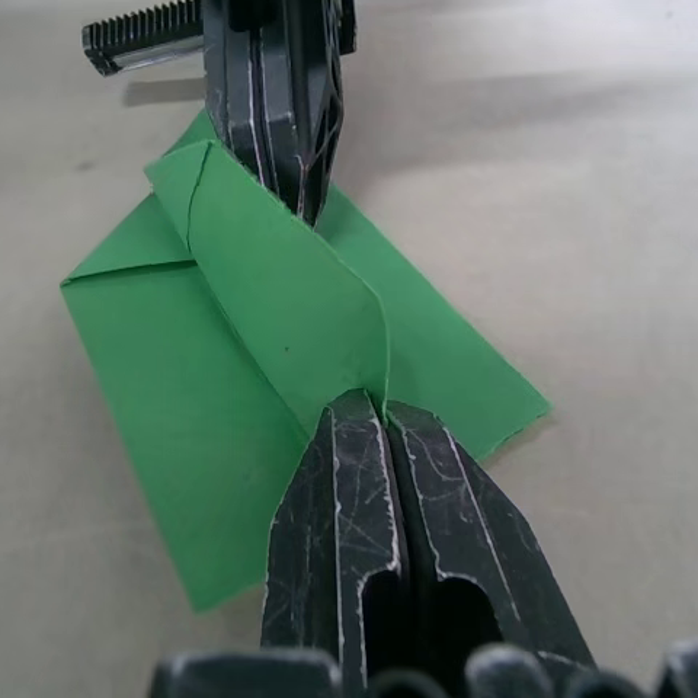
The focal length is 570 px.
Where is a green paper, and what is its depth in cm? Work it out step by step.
Location: (226, 319)
Endpoints: (113, 412), (400, 254)
Apparent span = √((400 − 113)² + (412 − 254)²) = 328 px
Physical span ≈ 7.2 cm
Distance = focal length × physical span / apparent span = 570 × 7.2 / 328 = 12.5 cm
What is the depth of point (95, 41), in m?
0.174
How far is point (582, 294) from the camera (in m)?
0.125
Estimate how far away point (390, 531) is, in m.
0.062
